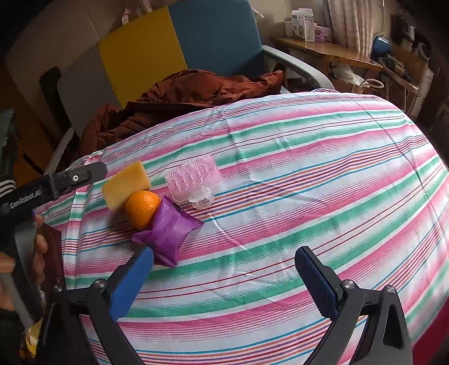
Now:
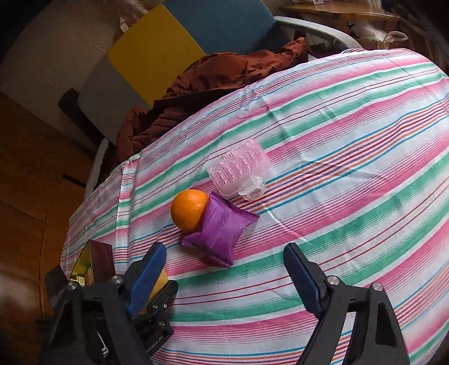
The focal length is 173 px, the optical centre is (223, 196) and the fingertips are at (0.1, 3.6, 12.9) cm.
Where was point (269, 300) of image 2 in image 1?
[210, 299]
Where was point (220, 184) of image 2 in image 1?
[174, 191]
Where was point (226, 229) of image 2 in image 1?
[174, 232]
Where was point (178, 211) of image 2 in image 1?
[131, 209]
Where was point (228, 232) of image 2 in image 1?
[175, 234]
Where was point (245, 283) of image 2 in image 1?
[188, 282]
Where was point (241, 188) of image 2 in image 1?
[192, 196]
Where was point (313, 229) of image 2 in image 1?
[252, 239]
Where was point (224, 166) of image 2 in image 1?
[179, 174]
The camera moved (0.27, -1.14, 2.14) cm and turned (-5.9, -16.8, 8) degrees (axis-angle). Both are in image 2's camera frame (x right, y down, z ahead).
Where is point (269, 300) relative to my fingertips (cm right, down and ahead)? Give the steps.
Same point in image 1: (210, 299)
Lens distortion: too large to triangulate
Estimated depth ≈ 14.0 cm
Right of the camera ≈ 4.4 cm
Down from the camera ≈ 9.9 cm
From the fingertips = (right, down, depth) - fingertips = (4.4, 9.9, 14.0) - (0.1, 3.6, 12.9) = (4.3, 6.3, 1.1) cm
If I closed now, would that point be between the fingertips? no
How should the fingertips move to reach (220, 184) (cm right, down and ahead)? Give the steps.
Same point in image 1: (174, 191)
Lens distortion: small
Corrected for the turn = (174, 191) rotated by (5.9, 16.8, -8) degrees = (224, 177)
Disparity in y = 177 - 184 = -7 px, too small to triangulate
Estimated depth ≈ 19.1 cm
Right of the camera = (x - centre x) · depth / focal length = (220 - 223) · 19.1 / 173 = -0.3 cm
Down from the camera = (y - centre y) · depth / focal length = (184 - 196) · 19.1 / 173 = -1.3 cm
From the fingertips = (right, down, depth) - fingertips = (-0.3, -1.3, 19.1) - (0.1, 3.6, 12.9) = (-0.4, -4.9, 6.2) cm
If I closed now, would that point be between the fingertips? no
